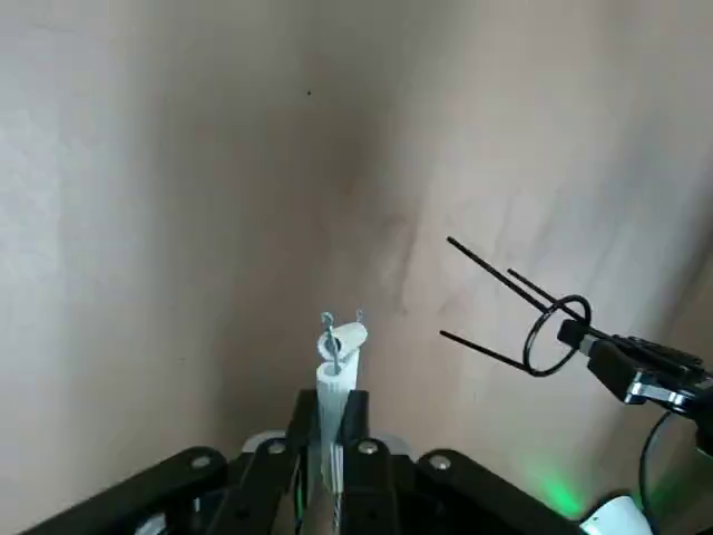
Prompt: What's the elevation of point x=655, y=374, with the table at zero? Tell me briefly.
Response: It's 9.1 in up.

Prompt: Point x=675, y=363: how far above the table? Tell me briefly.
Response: It's 8.9 in up.

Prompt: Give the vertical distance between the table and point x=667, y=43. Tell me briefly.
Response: It's 0.0 in up.

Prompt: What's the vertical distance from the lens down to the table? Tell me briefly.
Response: It's 15.3 in up.

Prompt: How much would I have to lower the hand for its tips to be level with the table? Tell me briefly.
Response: The tips are 10.8 in up.

